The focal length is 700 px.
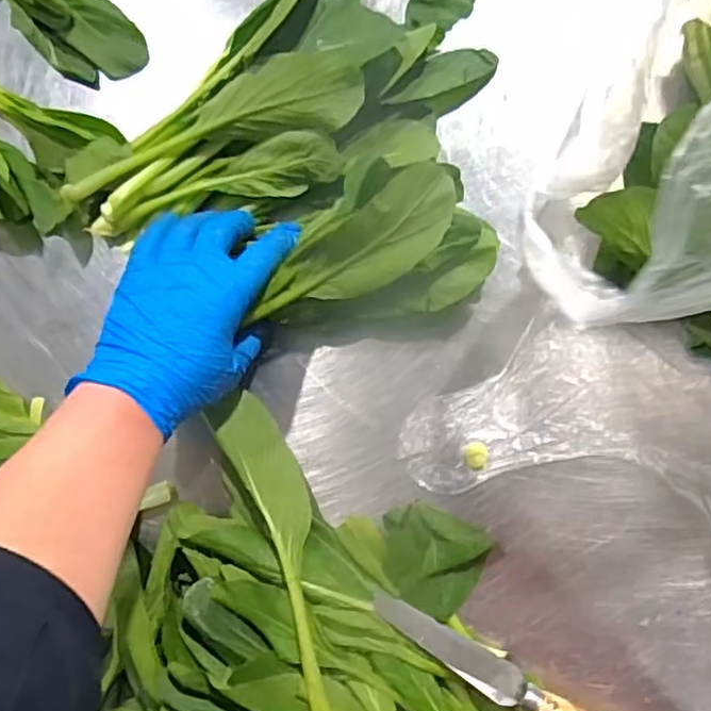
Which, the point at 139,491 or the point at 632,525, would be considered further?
the point at 632,525

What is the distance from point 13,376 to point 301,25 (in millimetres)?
327

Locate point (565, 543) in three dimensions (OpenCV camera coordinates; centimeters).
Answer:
(14.1, 12.6, 46.5)

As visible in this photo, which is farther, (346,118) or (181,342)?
(346,118)

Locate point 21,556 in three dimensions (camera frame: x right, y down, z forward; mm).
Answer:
(-142, 86, 291)

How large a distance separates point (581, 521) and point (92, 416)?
1.040 feet

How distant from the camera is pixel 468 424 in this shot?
0.48 m

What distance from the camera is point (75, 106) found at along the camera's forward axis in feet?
1.82

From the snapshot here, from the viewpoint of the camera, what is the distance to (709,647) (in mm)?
445

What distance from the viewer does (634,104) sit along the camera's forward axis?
461 millimetres

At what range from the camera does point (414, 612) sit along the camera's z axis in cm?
45.3

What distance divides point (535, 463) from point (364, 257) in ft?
0.59

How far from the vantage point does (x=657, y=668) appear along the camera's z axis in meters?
0.45

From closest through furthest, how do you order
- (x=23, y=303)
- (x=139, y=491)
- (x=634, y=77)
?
(x=139, y=491) < (x=634, y=77) < (x=23, y=303)

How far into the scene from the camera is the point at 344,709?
431 millimetres

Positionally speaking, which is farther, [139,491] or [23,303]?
[23,303]

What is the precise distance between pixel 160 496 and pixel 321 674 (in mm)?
166

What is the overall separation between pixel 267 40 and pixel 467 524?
13.52 inches

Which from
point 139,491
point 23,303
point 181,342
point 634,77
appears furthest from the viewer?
point 23,303

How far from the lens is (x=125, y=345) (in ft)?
1.36

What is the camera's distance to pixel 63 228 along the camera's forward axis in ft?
1.76

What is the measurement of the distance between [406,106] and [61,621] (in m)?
0.38

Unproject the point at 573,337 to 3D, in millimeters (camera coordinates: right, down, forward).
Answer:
(146, -11, 475)
